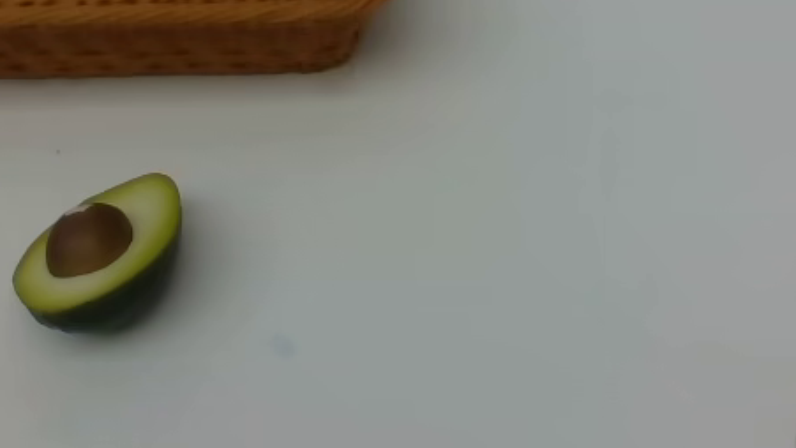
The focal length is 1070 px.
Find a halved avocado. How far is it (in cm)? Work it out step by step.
Position in the image: (103, 253)
Endpoints: (36, 317), (179, 202)
Apparent size = √((179 − 36)² + (317 − 202)²) = 184 px
Real size ≈ 7.5 cm
Distance = focal length × real size ÷ apparent size = 1070 × 7.5 ÷ 184 = 43.6 cm
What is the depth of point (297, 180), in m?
0.510
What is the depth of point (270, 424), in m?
0.424
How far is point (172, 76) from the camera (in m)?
0.562
